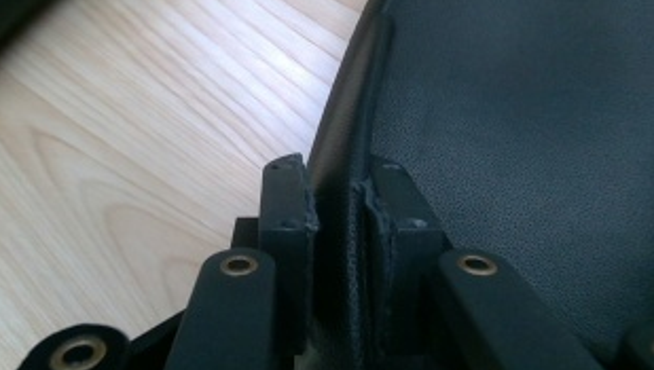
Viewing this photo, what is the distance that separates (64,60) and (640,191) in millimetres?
196

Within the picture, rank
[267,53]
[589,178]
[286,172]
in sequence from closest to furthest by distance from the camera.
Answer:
[286,172] → [589,178] → [267,53]

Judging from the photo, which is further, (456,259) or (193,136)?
(193,136)

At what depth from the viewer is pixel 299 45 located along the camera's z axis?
165mm

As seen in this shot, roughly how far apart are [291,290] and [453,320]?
1.03 inches

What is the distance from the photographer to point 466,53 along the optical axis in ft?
0.430

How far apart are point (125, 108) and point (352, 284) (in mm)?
124

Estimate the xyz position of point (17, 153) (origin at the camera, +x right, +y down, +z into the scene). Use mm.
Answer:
(-117, -12, 165)

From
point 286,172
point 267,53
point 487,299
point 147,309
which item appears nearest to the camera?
point 487,299

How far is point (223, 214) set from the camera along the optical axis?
151 mm

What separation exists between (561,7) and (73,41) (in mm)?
175

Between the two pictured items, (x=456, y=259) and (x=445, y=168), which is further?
(x=445, y=168)

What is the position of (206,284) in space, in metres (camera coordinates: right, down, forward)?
(-0.017, 0.014, 0.065)

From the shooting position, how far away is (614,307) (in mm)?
105

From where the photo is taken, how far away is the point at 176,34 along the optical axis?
0.564ft

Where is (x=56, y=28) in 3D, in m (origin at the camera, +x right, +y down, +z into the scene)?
(-0.112, -0.065, 0.179)

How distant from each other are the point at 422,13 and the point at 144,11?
0.364ft

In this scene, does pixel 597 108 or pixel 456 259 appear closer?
pixel 456 259

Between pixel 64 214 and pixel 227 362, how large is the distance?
0.436 ft

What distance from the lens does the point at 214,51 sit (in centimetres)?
16.8

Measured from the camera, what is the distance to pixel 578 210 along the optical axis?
0.114 meters

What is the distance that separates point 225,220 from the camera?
15.0 cm

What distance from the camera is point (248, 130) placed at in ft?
0.519
